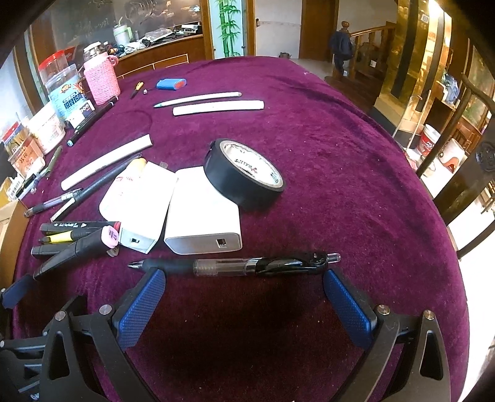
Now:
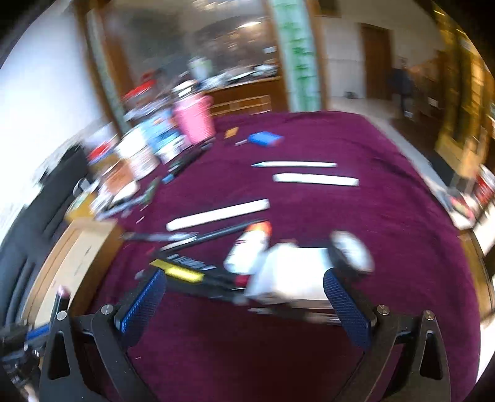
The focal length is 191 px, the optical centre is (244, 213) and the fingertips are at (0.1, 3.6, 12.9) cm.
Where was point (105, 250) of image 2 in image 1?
[11, 233]
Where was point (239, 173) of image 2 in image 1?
[138, 118]
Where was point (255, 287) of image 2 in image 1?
[120, 231]
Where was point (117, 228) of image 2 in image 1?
[20, 207]
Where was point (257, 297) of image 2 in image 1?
[124, 244]
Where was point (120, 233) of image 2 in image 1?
[24, 211]
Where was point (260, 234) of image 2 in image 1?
[138, 168]
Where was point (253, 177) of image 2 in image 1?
[152, 118]
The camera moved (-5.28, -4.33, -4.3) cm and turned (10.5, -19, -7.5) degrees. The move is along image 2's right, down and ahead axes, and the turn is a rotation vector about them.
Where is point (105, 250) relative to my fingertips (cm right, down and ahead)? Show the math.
Match in image 1: (11, 233)
Lens distortion: too large to triangulate
Depth ≈ 24.4 cm
Right of the camera ≈ -22.5 cm
Down from the camera ≈ 6.0 cm
Offset = (right, down, depth) - fingertips = (-22.5, 6.0, 24.4) - (0.1, 3.6, 12.9) = (-22.6, 2.4, 11.5) cm
Would closing now pinch that exact spot? no
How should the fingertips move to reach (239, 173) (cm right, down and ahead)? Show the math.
Match in image 1: (138, 118)
Lens distortion: too large to triangulate
Depth ≈ 35.3 cm
Right of the camera = (x - centre x) × depth / focal length = (239 - 244) × 35.3 / 191 = -0.9 cm
Down from the camera = (y - centre y) × depth / focal length = (173 - 213) × 35.3 / 191 = -7.4 cm
Offset = (right, down, depth) - fingertips = (-0.9, -7.4, 35.3) - (0.1, 3.6, 12.9) = (-1.0, -11.0, 22.4) cm
Would closing now pinch that exact spot? no
